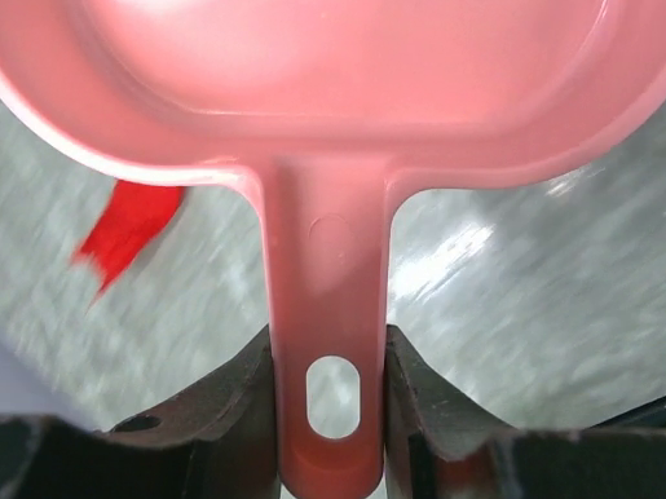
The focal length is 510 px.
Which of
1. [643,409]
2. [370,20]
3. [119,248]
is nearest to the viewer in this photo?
[370,20]

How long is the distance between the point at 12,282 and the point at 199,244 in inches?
5.94

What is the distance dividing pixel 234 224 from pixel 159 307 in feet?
0.265

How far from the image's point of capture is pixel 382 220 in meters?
0.100

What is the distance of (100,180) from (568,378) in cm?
27.2

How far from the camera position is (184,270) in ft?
0.968

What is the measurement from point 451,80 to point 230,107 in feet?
0.174

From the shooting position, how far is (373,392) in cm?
11.2

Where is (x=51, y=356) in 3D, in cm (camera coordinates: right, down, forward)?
(-19.6, 7.5, 35.8)

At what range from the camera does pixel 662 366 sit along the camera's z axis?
228 millimetres

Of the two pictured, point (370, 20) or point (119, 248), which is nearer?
point (370, 20)

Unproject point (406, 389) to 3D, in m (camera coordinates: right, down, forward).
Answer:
(0.014, 0.026, 0.092)

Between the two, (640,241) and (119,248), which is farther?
(119,248)

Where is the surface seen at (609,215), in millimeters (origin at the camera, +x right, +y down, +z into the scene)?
(120, -15, 213)

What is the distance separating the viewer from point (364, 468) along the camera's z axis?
0.116 metres

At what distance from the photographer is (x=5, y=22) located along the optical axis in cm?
10.0

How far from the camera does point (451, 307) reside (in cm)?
25.1

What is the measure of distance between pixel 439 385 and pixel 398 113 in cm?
6.5

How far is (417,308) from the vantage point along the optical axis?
0.845 feet

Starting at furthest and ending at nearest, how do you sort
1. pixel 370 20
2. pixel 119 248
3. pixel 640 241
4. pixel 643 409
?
pixel 119 248
pixel 643 409
pixel 640 241
pixel 370 20

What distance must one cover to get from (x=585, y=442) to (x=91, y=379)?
0.379m

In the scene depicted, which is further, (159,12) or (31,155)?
(31,155)

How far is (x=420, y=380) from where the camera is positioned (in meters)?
0.096
